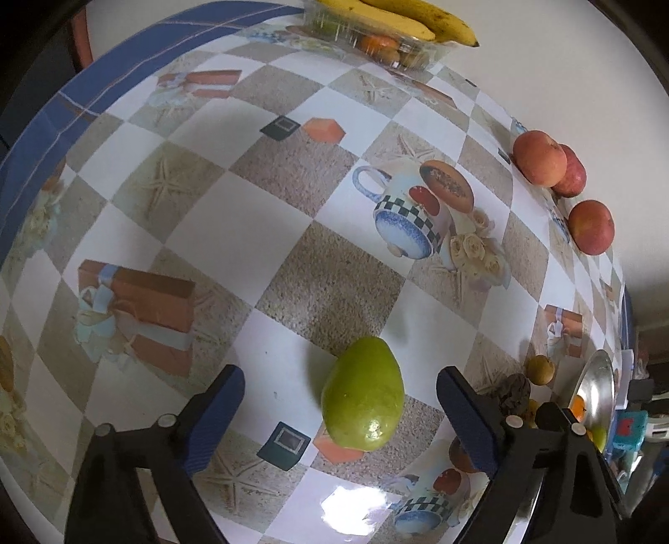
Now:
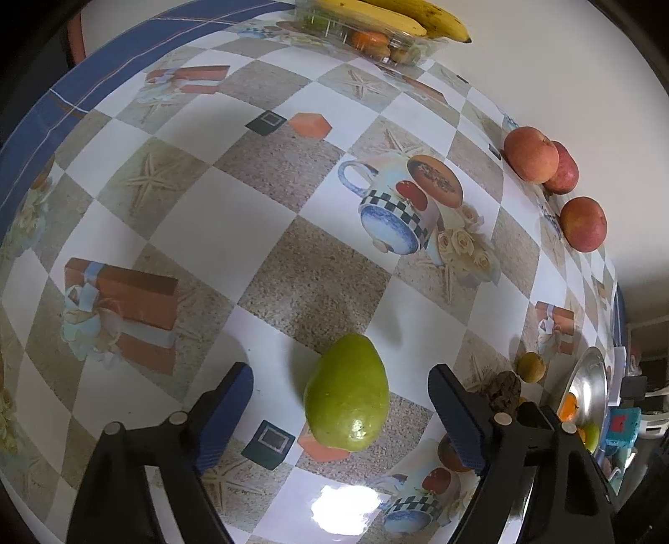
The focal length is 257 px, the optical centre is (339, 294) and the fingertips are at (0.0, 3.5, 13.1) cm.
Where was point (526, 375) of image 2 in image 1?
[536, 377]
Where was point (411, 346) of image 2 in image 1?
[425, 349]
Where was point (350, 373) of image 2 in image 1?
[366, 375]
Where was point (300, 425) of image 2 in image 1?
[316, 426]
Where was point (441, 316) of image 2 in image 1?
[453, 319]
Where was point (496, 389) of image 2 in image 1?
[506, 391]
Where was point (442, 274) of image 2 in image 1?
[454, 278]
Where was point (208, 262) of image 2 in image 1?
[225, 265]
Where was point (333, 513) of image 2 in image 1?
[344, 514]
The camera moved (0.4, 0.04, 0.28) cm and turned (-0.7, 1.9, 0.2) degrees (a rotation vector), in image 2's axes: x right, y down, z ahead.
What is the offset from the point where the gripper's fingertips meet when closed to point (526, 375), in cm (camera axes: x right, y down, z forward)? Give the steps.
In image 1: (536, 377)
Lens distortion: too large to triangulate
Estimated depth ~ 15.4 cm
Right of the camera ~ 14.6 cm
Down from the camera ~ 6.3 cm
From the fingertips = (right, down, depth) - fingertips = (14.6, 6.3, 15.4) - (0.0, 3.5, 13.1) = (14.6, 2.8, 2.3) cm
Between the fingers? no
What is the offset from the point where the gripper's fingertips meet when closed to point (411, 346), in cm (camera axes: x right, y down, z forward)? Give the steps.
In image 1: (425, 349)
Lens distortion: small
Corrected for the turn = (425, 349) rotated by (0.7, -1.9, -0.2) degrees = (416, 345)
Shift in x = 416 - 411 = 5 px, too small to triangulate
Estimated depth ~ 14.5 cm
Right of the camera ~ 4.3 cm
Down from the camera ~ 3.1 cm
From the fingertips = (right, down, depth) - fingertips = (4.3, 3.1, 14.5) - (0.0, 3.5, 13.1) = (4.3, -0.4, 1.4) cm
Between the fingers? maybe
